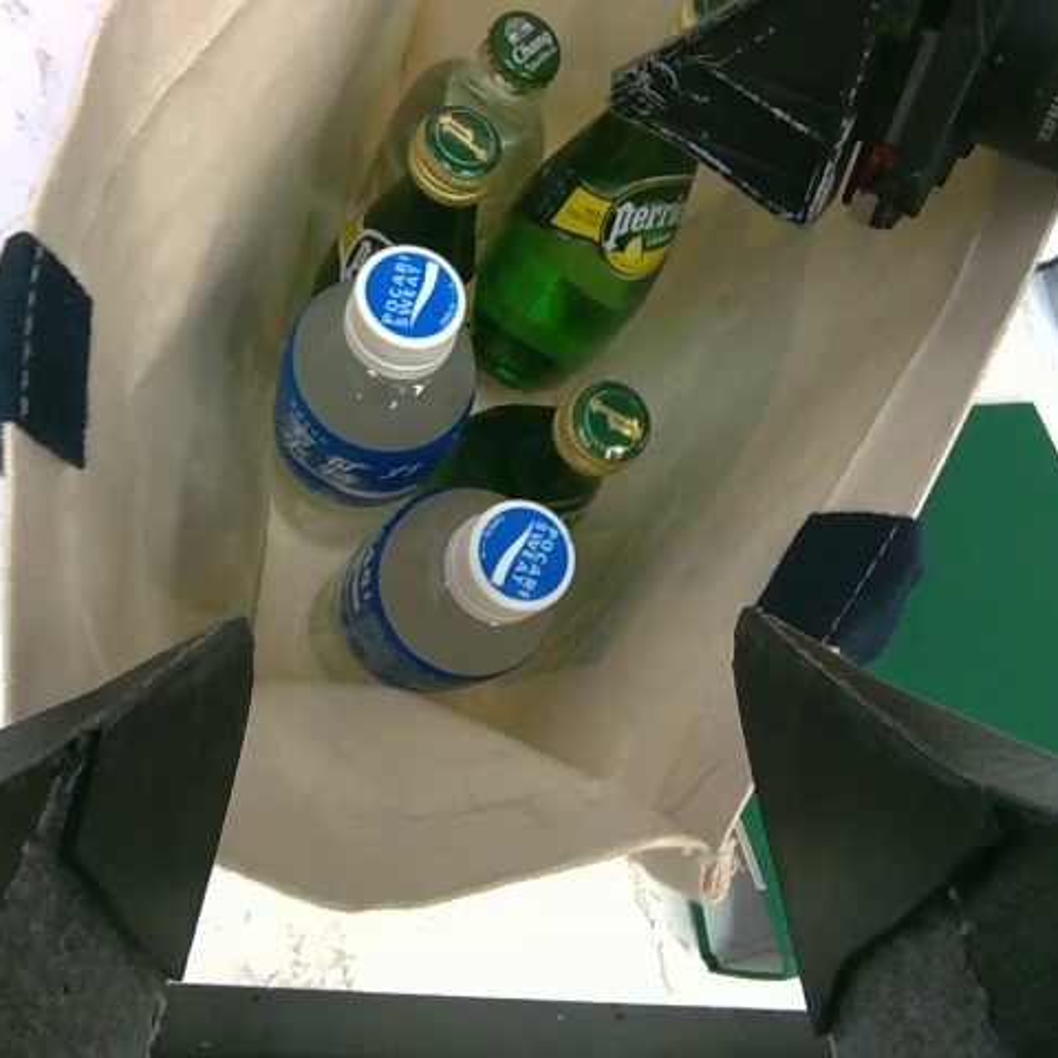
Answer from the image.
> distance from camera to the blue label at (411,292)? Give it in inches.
8.9 inches
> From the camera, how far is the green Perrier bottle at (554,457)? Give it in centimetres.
29.5 centimetres
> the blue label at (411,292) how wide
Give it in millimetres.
26 millimetres
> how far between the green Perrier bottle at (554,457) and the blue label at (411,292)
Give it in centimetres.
8.8 centimetres
